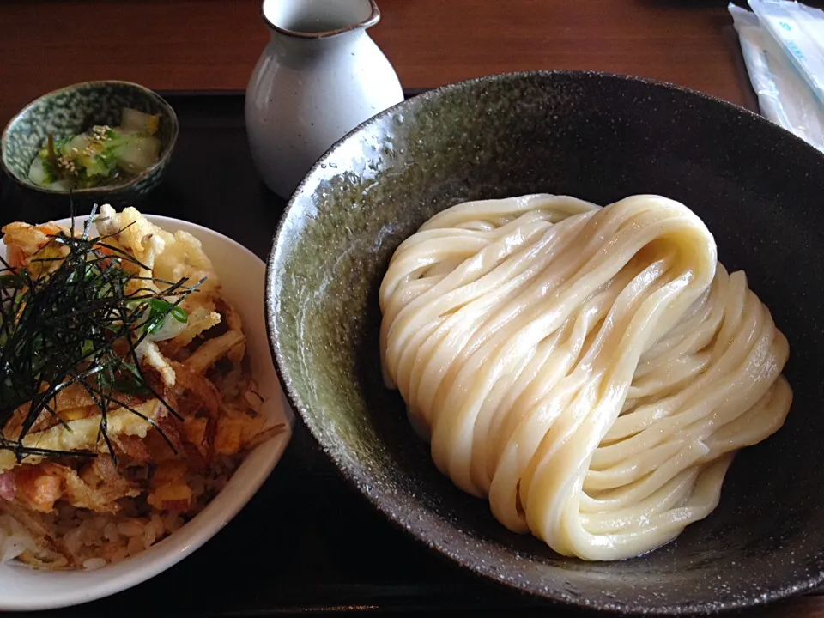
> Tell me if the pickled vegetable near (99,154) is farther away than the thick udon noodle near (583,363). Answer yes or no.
Yes
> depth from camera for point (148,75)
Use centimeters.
55.7 cm
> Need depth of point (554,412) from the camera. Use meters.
0.358 m
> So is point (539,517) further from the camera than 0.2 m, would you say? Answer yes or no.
Yes
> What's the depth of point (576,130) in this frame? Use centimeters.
44.0 cm
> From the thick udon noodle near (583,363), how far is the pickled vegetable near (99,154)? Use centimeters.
24.5 cm
